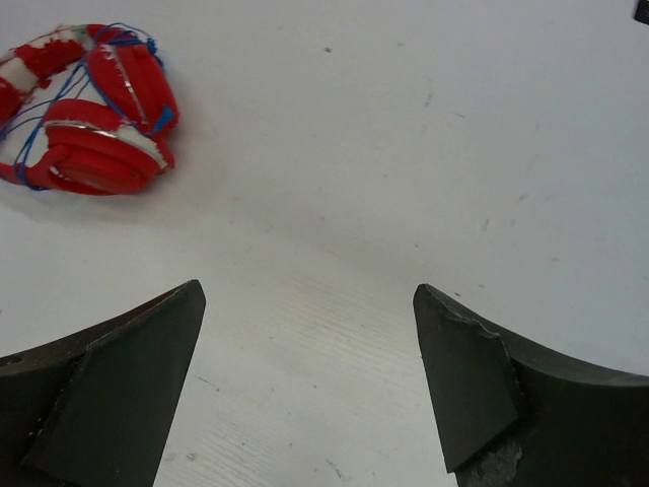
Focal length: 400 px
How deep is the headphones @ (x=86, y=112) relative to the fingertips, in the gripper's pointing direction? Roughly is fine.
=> 17cm
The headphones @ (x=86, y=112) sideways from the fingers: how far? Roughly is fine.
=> left: 17cm
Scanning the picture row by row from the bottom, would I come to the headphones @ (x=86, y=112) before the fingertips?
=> no
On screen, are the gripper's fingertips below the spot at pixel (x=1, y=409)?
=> no
